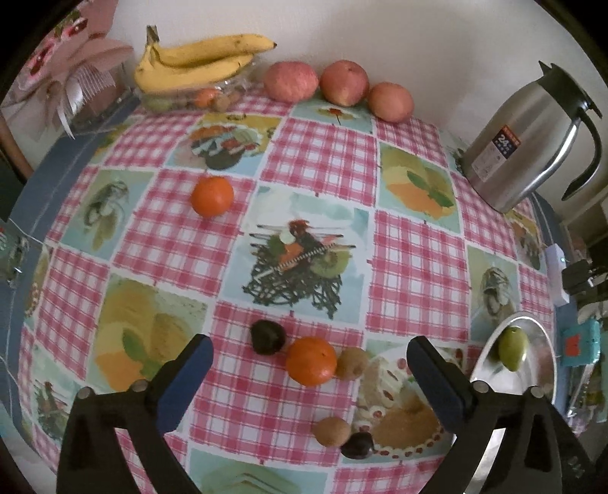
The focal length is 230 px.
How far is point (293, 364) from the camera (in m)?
0.142
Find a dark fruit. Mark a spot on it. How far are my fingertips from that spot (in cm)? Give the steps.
Where the fingertips would meet: pixel (307, 328), depth ≈ 13.1 cm
Dark fruit: pixel (269, 336), depth ≈ 15.4 cm
Ahead = object depth - fingertip depth = 15.4 - 13.1 = 2.3 cm
Right of the fingertips ≈ -2.6 cm
Down from the fingertips ≈ 1.2 cm
Straight-line distance = √(ahead² + right² + down²) = √(2.3² + (-2.6)² + 1.2²) = 3.7 cm
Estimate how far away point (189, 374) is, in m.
0.078
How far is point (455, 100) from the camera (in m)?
0.261
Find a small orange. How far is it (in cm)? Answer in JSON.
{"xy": [311, 364], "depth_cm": 14.0}
